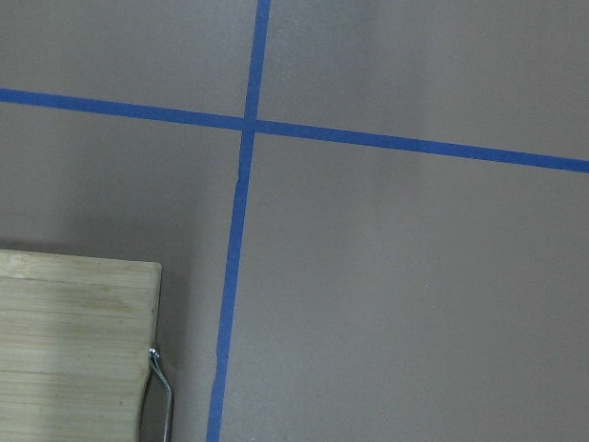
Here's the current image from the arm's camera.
camera to the wooden board distance pls
[mm] No need to be exact. Return JSON. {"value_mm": 322}
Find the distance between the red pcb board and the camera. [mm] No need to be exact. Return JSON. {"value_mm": null}
Kindly provide the distance between the spot at (533, 412) and the spot at (470, 265). [mm] No need to be exact. Return JSON. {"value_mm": 135}
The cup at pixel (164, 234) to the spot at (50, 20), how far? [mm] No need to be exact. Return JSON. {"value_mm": null}
